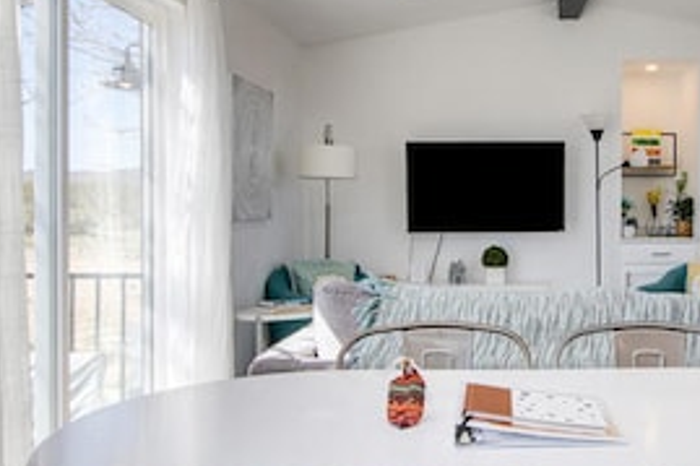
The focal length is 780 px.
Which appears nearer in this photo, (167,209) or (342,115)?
(167,209)

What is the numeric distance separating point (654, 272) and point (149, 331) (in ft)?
11.6

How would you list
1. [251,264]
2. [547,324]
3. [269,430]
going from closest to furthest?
[269,430], [547,324], [251,264]

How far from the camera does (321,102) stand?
19.3 feet

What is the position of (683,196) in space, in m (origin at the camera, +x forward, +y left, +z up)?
(5.76, -2.63, 0.29)

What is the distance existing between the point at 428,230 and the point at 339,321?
3.01 m

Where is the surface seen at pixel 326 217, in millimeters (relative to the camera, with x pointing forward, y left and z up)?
(5678, 126, 112)

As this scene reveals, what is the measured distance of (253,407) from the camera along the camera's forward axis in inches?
58.8

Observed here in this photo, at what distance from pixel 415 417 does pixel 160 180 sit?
2551mm

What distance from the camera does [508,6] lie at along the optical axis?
5536 mm

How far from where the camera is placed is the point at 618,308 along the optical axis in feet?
7.37

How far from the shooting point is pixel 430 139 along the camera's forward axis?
5739 millimetres

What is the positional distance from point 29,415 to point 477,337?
3.92 feet

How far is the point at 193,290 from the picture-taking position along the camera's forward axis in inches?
143

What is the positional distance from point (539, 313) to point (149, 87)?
2.16 meters

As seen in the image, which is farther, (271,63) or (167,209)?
(271,63)

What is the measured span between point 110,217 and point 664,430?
8.48 ft

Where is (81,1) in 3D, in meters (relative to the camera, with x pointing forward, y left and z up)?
(3.12, 0.94, 0.85)

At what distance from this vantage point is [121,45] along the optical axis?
11.2ft

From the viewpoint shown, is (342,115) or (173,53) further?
(342,115)

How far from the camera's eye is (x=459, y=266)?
18.6 ft

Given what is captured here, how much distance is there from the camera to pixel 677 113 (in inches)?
233

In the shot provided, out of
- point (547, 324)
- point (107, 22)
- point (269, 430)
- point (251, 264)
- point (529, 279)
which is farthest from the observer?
point (529, 279)
